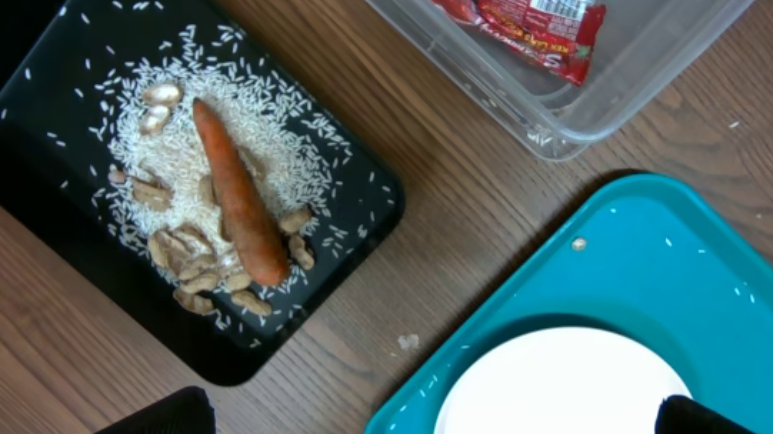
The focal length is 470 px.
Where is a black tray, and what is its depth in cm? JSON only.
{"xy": [26, 167], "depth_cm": 31.7}
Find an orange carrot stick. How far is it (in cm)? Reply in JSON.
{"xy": [255, 234], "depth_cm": 29.9}
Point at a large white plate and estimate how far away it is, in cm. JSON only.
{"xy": [546, 419], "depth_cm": 33.3}
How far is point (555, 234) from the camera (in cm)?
30.3
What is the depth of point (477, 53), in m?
0.29
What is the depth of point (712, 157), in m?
0.31
